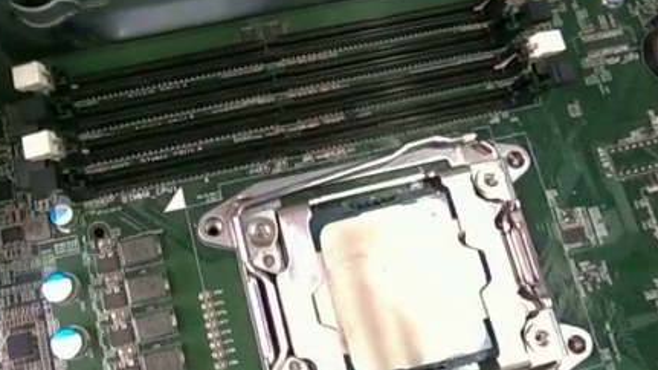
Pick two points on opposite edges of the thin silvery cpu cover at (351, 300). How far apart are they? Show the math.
Actual size ≈ 8.4 cm
Opposite edges: (254, 334), (530, 238)
Size in the image = √((530 - 254)² + (334 - 238)²) = 292 px
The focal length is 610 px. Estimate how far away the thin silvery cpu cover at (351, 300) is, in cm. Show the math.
Depth = focal length × actual size / size in the image = 610 × 8.4 / 292 = 17.5 cm
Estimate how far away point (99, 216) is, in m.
0.17
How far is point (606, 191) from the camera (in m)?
0.18
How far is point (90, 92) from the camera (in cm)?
17.8
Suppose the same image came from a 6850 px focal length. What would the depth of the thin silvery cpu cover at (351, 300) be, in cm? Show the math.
Depth = focal length × actual size / size in the image = 6850 × 8.4 / 292 = 197.1 cm
